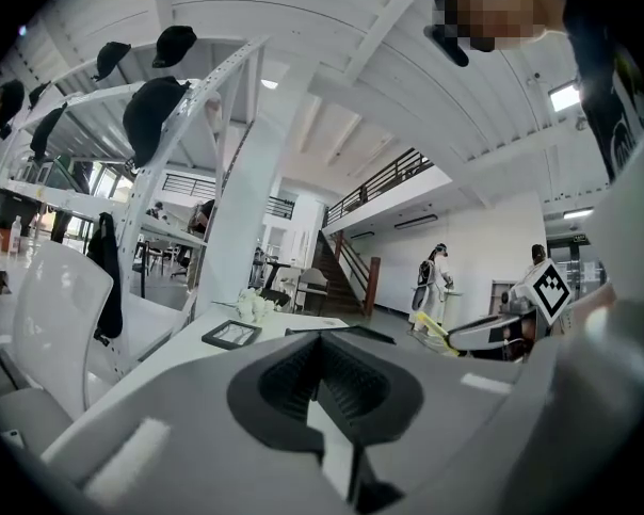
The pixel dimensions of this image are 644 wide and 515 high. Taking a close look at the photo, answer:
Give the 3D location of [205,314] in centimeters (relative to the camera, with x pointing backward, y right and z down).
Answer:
(-46.0, -39.6, 19.5)

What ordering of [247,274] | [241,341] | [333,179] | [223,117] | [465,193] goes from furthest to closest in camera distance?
[333,179]
[465,193]
[247,274]
[223,117]
[241,341]

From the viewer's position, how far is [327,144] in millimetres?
4667

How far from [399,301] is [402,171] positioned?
3.211m

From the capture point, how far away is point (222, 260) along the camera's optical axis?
667 millimetres

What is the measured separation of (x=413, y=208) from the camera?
11.093ft

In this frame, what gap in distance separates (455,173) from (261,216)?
266.8cm

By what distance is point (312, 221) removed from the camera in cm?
310.9

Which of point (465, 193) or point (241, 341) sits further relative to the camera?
point (465, 193)

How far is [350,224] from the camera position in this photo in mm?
4719

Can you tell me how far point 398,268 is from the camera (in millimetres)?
4093

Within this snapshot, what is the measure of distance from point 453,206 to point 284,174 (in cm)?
532.8

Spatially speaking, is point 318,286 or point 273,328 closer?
point 273,328

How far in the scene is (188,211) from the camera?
164.13 inches

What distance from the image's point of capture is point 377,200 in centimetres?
361.3

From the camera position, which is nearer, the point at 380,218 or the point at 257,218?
the point at 257,218

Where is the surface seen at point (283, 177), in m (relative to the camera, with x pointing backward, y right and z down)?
(-5.477, -1.441, -2.969)

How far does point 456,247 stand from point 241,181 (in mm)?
3842

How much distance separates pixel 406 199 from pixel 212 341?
340.4 cm

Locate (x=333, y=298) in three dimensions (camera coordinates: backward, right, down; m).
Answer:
(-3.515, 0.249, 0.907)

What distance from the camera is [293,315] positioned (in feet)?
2.406

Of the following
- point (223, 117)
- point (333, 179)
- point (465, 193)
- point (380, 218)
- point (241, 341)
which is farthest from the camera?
point (333, 179)

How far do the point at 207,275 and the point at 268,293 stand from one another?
0.668m
